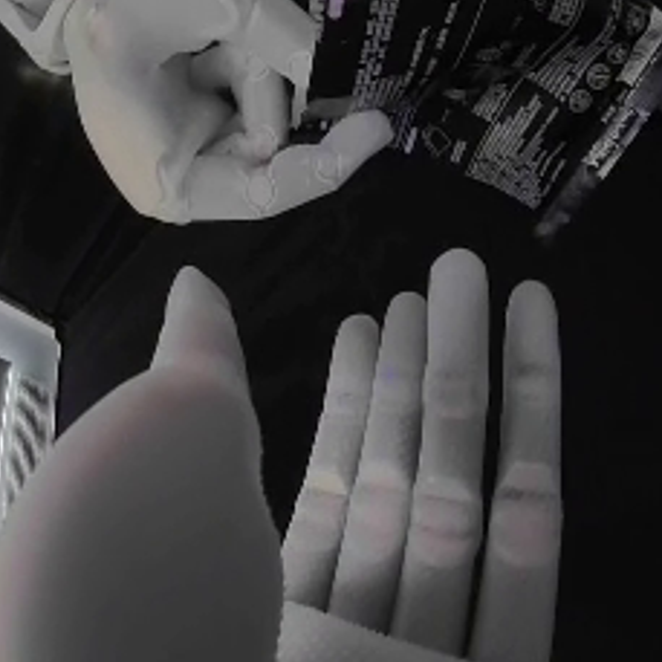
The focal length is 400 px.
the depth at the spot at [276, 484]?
681 mm

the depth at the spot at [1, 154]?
918 mm

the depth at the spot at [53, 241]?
1172 mm

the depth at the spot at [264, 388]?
762 mm

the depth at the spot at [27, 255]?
1156 mm

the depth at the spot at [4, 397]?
1059 mm

